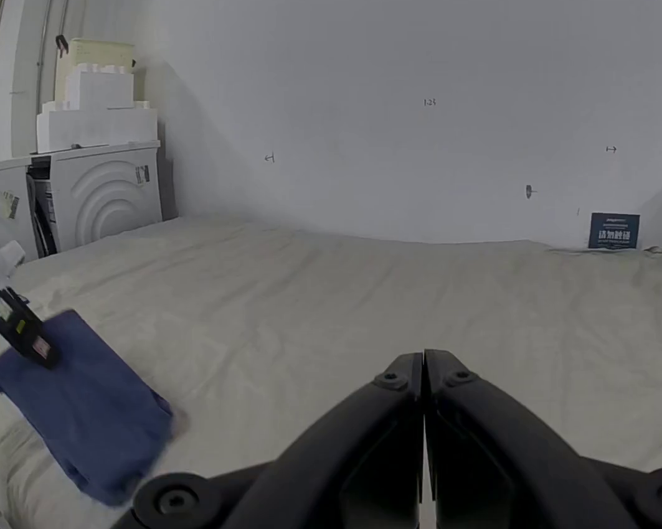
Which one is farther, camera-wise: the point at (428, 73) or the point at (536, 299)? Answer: the point at (428, 73)
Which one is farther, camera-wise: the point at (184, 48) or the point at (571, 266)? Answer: the point at (184, 48)
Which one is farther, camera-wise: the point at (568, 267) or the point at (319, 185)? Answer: the point at (319, 185)
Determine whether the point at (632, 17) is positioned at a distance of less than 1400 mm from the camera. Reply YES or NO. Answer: YES
